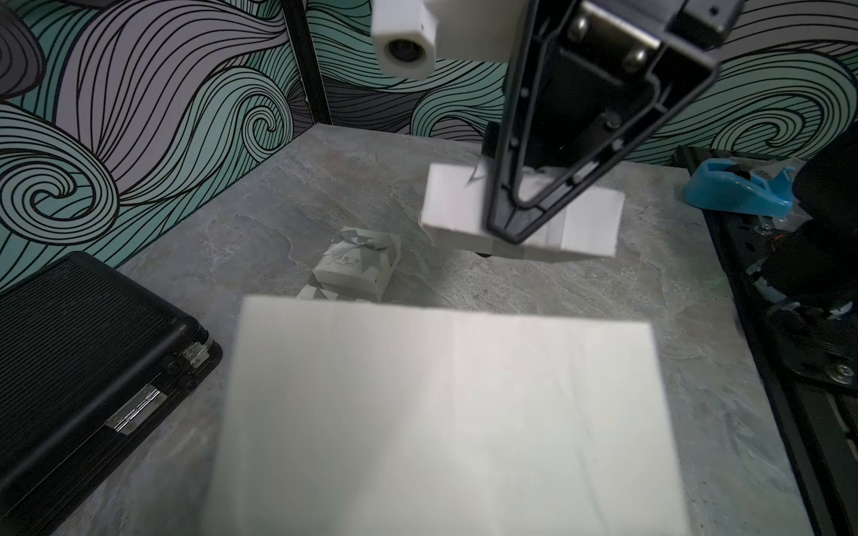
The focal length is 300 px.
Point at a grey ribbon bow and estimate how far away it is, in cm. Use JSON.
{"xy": [373, 248], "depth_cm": 33.3}
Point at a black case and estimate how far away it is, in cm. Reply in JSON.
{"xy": [105, 356], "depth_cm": 23.4}
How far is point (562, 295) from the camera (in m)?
0.33
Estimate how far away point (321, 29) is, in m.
0.60
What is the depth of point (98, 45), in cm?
37.1
